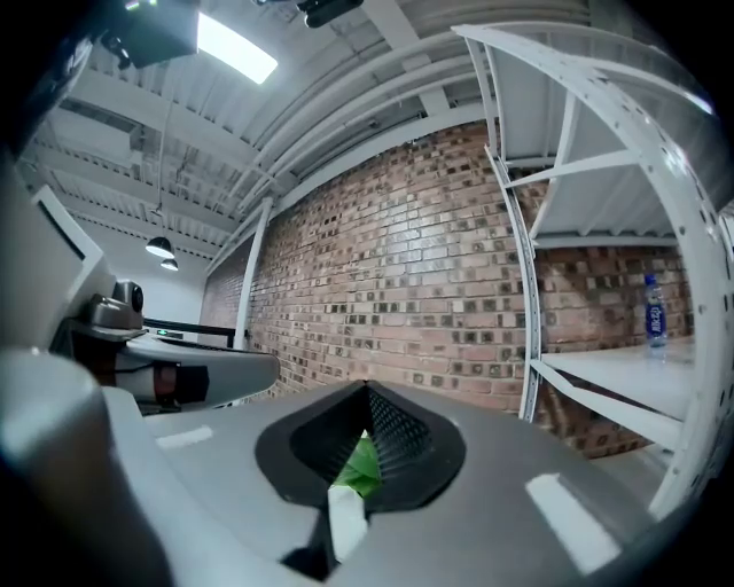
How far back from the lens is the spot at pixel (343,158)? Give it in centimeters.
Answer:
I'd say 131.3 centimeters.
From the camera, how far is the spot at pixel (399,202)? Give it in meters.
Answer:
Around 0.888 meters.
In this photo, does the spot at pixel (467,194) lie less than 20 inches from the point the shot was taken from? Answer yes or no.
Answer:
No
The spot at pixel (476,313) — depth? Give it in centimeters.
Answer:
I'd say 59.0 centimeters.
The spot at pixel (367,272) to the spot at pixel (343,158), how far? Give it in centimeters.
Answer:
119.2 centimeters or so.
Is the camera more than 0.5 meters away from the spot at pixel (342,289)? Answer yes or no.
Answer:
Yes
